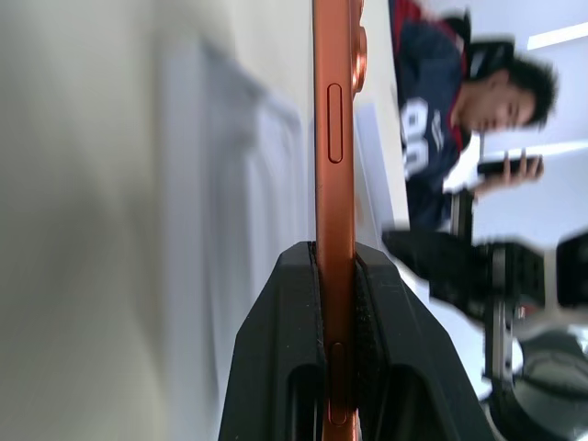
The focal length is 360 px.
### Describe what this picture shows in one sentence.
A dark gripper holds an orange smartphone edge-on above a blurry pale surface with a white tray-like object, while a person in a dark blue and red top holds a dark device in the background.

### How far is pixel [431, 319] to pixel [446, 117] (centimeters)?
99.3 cm

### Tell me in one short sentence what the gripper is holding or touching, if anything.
The gripper is holding an orange smartphone.

### What's the as-the-crow-flies distance from pixel [257, 214] to the point near [441, 129] (centimeters)?
86.4 cm

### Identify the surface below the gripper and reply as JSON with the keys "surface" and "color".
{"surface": "smooth tabletop", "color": "cream"}

